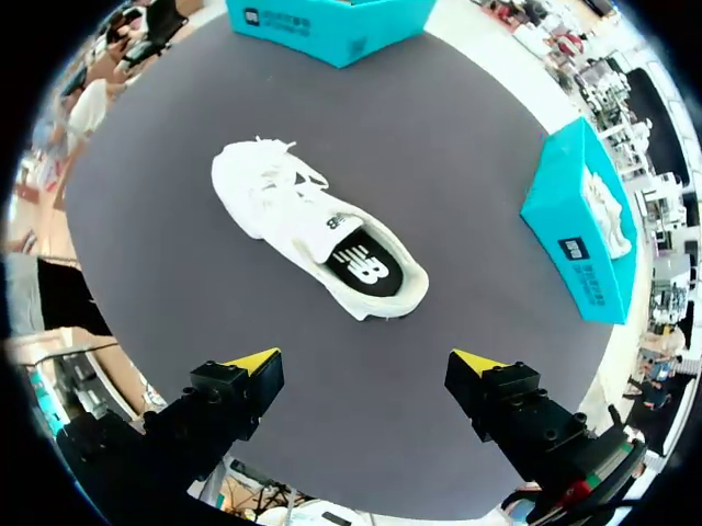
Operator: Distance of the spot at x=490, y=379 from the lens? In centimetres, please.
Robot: roughly 6.5 centimeters
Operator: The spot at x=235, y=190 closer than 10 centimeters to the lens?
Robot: no
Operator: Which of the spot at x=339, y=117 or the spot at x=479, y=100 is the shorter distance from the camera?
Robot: the spot at x=339, y=117
